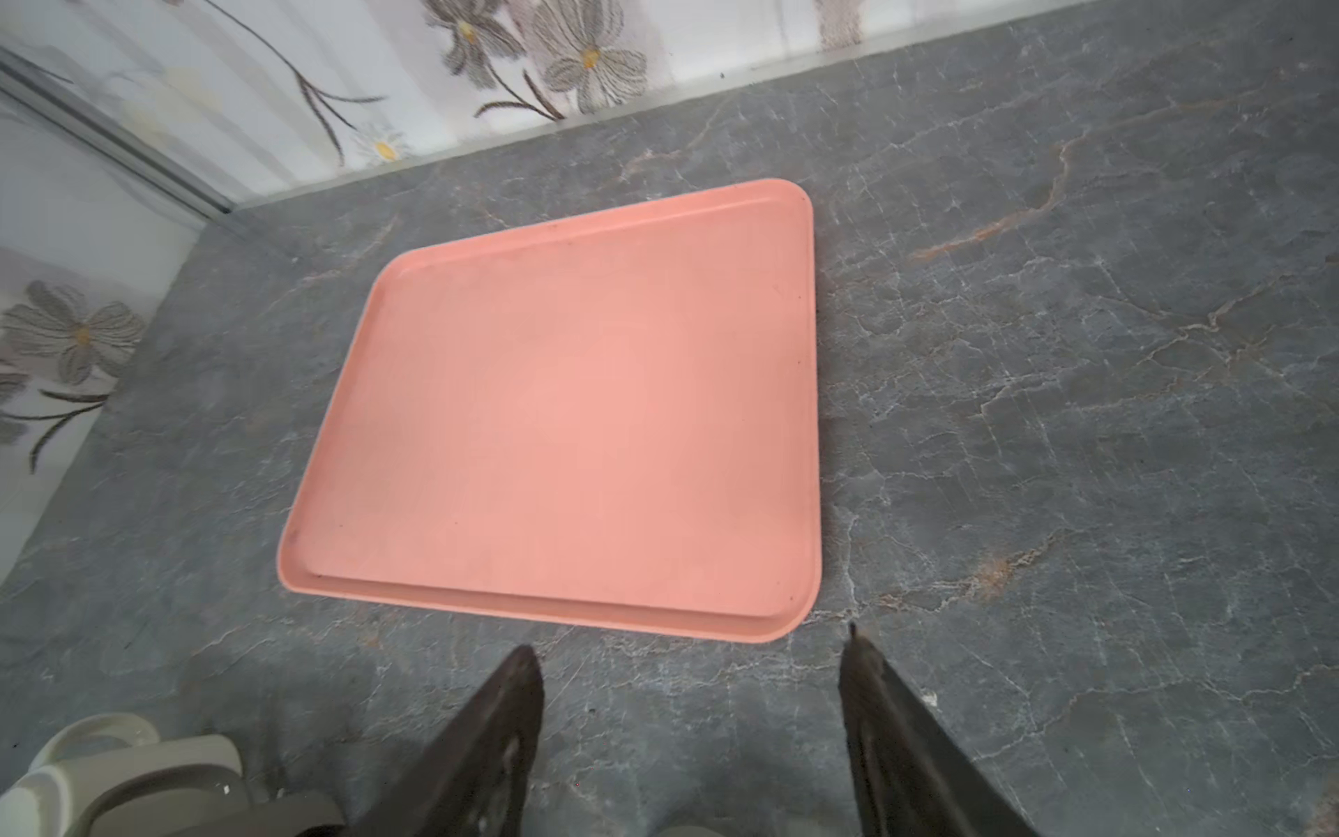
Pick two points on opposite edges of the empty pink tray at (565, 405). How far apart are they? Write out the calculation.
True span ≈ 27.6 cm
Opposite edges: (549, 222), (549, 621)
Span in the image = 621 - 222 = 399 px
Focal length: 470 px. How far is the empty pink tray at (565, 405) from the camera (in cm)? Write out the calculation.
Distance from the camera = focal length × true span / span in the image = 470 × 27.6 / 399 = 32.5 cm
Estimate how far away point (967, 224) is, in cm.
27.9
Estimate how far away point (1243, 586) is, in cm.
18.6
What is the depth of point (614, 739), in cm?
23.9
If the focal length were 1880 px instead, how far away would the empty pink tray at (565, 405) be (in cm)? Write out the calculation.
Distance from the camera = focal length × true span / span in the image = 1880 × 27.6 / 399 = 130.0 cm
